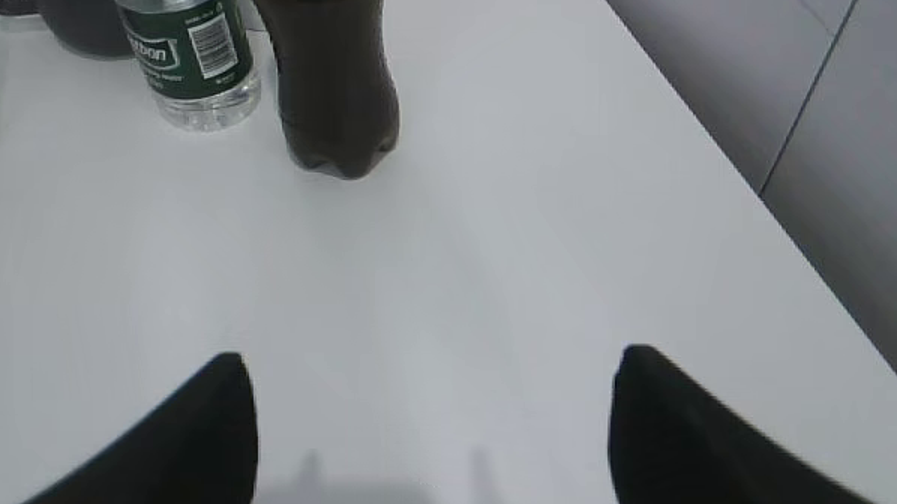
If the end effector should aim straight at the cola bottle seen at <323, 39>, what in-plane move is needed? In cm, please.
left 4.3, up 2.7

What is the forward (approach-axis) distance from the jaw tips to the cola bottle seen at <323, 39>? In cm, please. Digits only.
21.5

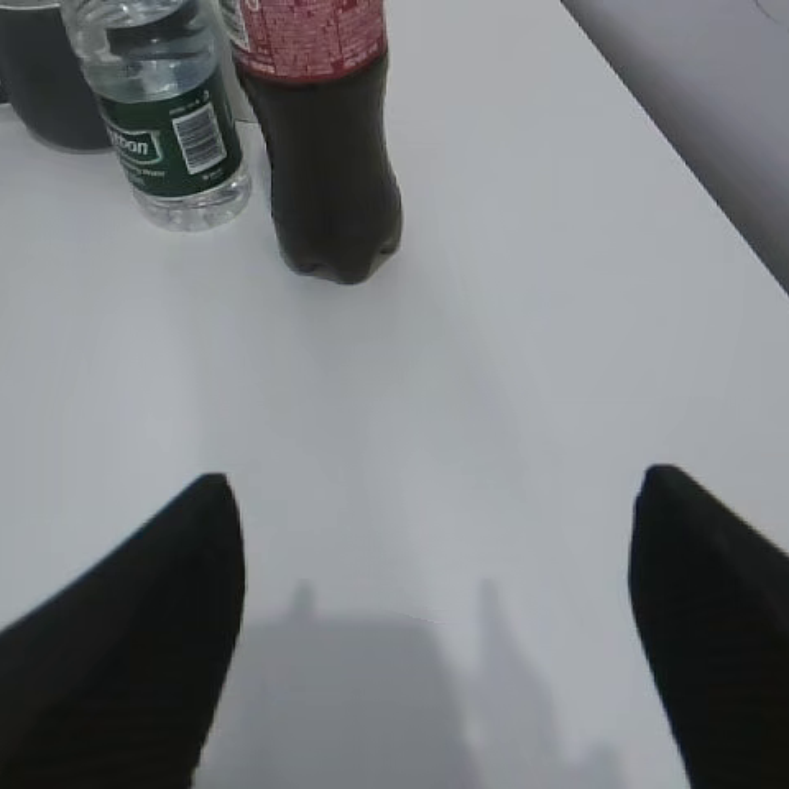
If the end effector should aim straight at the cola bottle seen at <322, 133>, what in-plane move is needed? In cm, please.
left 4.1, up 2.6

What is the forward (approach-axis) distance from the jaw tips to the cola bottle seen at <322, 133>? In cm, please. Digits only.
21.7

